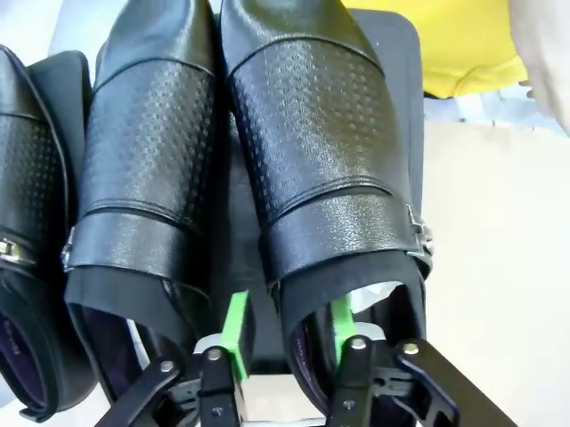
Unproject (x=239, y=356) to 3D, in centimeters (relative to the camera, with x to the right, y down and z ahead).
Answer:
(-1.7, 4.9, 10.6)

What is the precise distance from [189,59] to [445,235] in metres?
0.27

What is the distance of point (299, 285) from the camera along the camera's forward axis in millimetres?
101

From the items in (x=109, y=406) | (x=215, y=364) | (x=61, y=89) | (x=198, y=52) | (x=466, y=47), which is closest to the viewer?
(x=215, y=364)

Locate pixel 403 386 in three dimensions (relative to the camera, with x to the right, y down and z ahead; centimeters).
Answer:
(3.6, 5.2, 8.6)

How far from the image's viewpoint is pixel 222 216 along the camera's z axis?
20.4cm

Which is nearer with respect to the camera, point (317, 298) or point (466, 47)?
point (317, 298)

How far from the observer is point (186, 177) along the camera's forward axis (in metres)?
0.14

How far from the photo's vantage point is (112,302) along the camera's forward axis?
0.11m

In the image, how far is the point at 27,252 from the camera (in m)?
0.14

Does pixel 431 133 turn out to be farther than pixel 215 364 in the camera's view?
Yes

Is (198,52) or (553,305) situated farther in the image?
(553,305)

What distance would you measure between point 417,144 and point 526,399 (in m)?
0.38

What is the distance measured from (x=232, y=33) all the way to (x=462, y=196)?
0.26m

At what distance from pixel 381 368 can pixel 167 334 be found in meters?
0.08

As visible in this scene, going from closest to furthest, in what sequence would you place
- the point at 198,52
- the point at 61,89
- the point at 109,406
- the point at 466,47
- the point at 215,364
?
the point at 215,364, the point at 198,52, the point at 61,89, the point at 466,47, the point at 109,406

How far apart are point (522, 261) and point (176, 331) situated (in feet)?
1.14

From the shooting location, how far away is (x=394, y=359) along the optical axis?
90 millimetres

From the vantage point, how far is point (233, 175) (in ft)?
0.64

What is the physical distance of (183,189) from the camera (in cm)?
13.3

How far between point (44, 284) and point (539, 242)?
0.45 metres

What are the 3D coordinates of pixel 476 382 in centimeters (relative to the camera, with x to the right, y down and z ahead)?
(21.7, 18.8, 29.1)

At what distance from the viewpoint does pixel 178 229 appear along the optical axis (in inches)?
5.03
